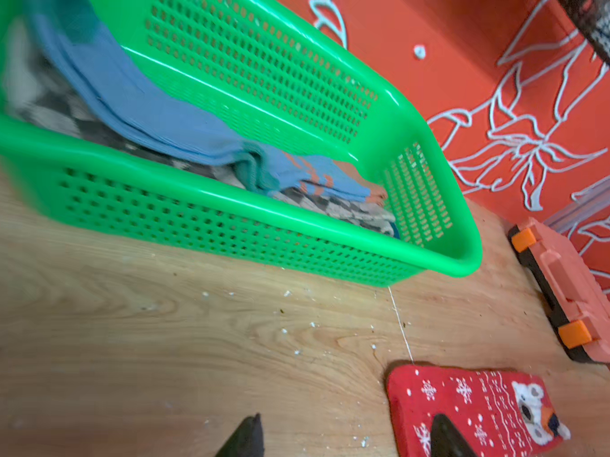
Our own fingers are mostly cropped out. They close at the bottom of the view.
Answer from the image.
(1) Tell me the along-axis distance from the gripper's tips to the red snowflake sock seen at (496, 405). I need it in millimeters.
Solution: 158 mm
(2) Tell me how to nudge the arm so it's aiming right at the green basket seen at (237, 58). I need it in millimeters.
Solution: left: 109 mm and up: 121 mm
(3) How much farther forward along the gripper's pointing direction is the green basket seen at (237, 58) than the fingertips (millimeters)?
Solution: 304 mm
(4) With respect to the gripper, is the red snowflake sock seen at (496, 405) located on the left or on the right?
Solution: right
